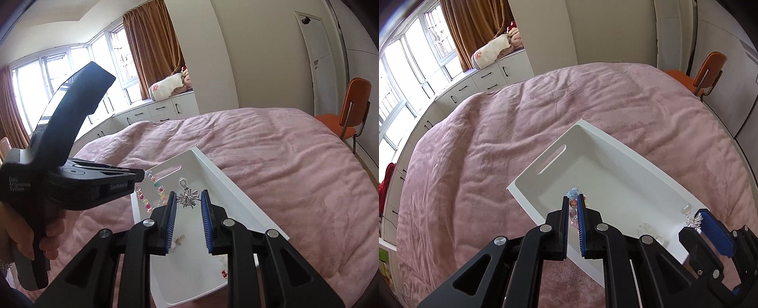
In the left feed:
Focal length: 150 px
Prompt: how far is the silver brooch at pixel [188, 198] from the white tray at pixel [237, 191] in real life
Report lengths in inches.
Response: As the crow flies, the white tray at pixel [237, 191] to the silver brooch at pixel [188, 198] is 4.7 inches.

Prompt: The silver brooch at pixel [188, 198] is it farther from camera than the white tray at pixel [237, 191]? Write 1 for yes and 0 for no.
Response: 0

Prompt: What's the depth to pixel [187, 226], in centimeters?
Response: The depth of pixel [187, 226] is 29.6 centimeters.

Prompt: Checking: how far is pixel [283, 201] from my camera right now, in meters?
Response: Pixel [283, 201] has a depth from the camera of 0.255 meters.

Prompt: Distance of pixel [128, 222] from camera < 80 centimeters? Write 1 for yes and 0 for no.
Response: 1

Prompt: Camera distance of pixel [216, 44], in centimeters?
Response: In this image, the depth of pixel [216, 44] is roughly 91.7 centimeters.

